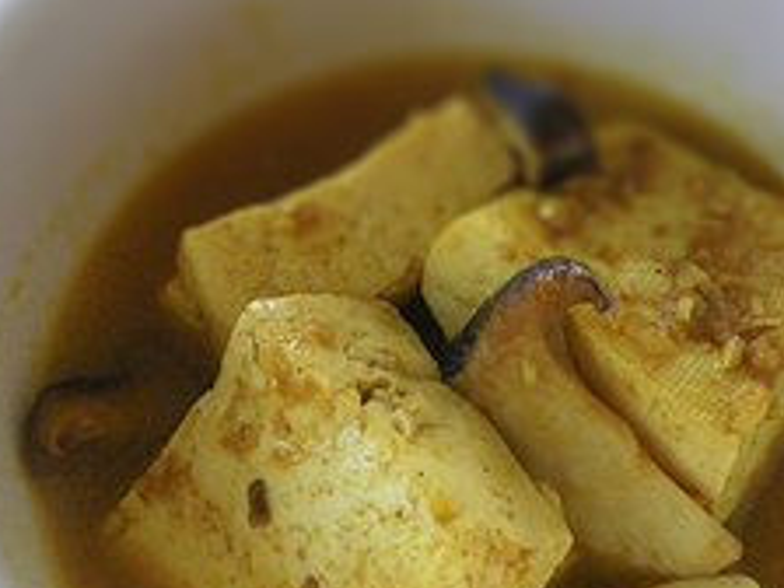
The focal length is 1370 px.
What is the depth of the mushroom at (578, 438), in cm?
19.4
